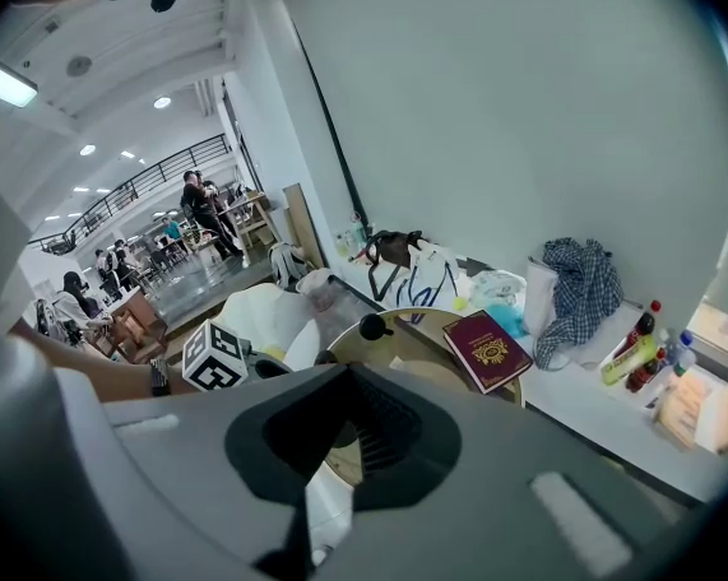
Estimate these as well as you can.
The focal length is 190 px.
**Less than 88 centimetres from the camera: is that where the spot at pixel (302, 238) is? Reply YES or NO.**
NO

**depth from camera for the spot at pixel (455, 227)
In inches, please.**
Approximately 30.3 inches

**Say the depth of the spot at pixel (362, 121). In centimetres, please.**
Approximately 80.9 centimetres

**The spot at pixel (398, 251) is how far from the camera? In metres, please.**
Approximately 1.081 metres

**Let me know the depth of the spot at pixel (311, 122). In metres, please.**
Approximately 0.970 metres

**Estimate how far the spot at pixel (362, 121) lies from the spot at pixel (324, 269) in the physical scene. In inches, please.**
Approximately 44.0 inches

